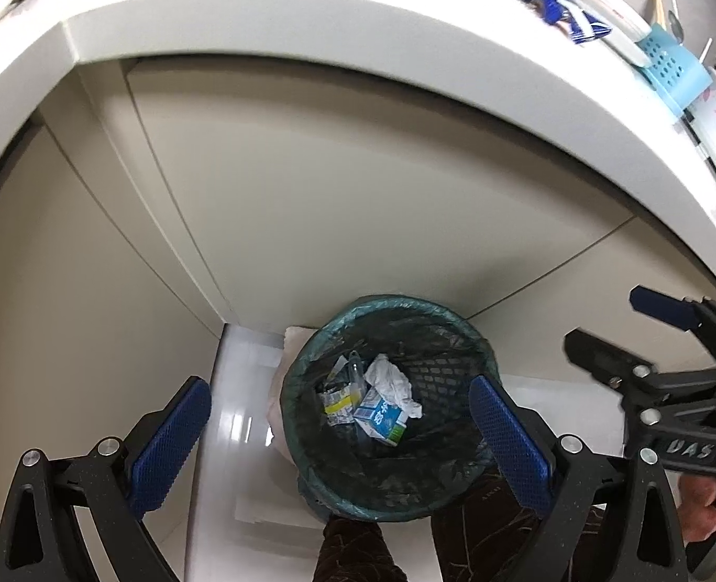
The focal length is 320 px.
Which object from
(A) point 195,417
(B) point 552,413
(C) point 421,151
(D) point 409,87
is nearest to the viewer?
(A) point 195,417

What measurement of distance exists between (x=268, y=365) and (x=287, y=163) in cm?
68.4

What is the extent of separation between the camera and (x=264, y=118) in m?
0.178

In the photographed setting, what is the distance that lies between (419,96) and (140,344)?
1.280 ft

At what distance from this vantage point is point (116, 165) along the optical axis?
0.679 feet

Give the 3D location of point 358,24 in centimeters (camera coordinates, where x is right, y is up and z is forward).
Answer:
(0.2, 11.0, 10.0)

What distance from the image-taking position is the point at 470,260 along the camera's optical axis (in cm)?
30.9

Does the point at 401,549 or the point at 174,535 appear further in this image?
the point at 401,549

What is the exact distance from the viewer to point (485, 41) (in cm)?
9.7

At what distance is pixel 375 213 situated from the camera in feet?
0.858

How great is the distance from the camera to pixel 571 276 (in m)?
0.295

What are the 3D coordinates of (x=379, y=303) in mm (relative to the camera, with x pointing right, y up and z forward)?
(26, -16, 396)

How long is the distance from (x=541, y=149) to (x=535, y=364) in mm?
686

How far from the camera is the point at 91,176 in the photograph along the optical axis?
0.584ft

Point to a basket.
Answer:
(669, 66)

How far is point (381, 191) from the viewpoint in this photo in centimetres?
23.5

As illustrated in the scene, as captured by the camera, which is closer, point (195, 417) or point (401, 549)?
point (195, 417)

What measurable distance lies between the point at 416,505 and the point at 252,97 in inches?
17.19
